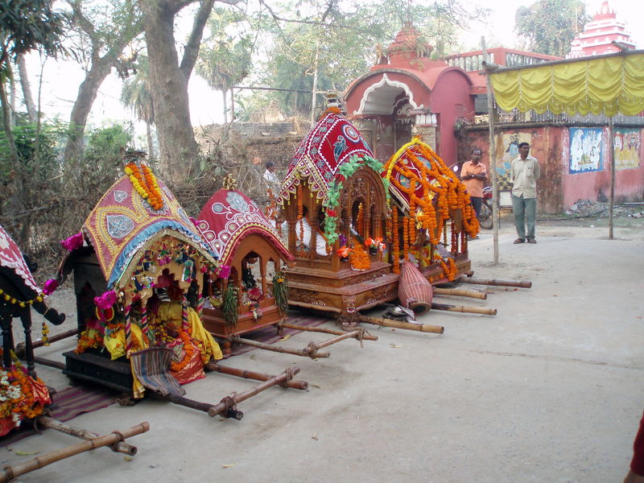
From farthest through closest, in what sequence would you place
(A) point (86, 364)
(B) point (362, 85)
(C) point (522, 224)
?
1. (B) point (362, 85)
2. (C) point (522, 224)
3. (A) point (86, 364)

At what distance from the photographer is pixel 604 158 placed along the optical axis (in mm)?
16078

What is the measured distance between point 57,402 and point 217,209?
2.14 m

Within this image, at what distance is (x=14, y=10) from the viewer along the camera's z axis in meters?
5.92

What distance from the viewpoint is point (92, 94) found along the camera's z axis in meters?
15.3

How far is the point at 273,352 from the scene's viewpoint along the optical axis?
213 inches

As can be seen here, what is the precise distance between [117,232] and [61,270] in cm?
76

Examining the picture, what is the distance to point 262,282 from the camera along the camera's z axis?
5941mm

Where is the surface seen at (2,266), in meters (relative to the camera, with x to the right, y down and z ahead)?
(-2.04, 0.16, 3.62)

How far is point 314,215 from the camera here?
636 centimetres

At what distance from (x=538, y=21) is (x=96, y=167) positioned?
25806 millimetres

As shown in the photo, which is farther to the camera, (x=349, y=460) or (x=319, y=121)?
(x=319, y=121)

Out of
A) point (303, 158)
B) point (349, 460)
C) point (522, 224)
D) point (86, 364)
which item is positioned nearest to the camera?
point (349, 460)

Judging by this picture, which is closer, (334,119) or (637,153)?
(334,119)

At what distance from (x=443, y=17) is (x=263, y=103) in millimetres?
20686

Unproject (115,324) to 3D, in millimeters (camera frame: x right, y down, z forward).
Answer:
(-1625, 649, 4477)

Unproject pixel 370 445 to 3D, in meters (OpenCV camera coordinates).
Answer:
(0.30, 1.27, 3.53)

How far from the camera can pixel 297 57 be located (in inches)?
567

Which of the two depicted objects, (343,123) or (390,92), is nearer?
(343,123)

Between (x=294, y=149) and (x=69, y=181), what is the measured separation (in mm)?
9517

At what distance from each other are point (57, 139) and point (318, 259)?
20.5ft

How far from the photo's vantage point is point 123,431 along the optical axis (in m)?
3.38

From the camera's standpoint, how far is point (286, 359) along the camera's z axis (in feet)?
17.1
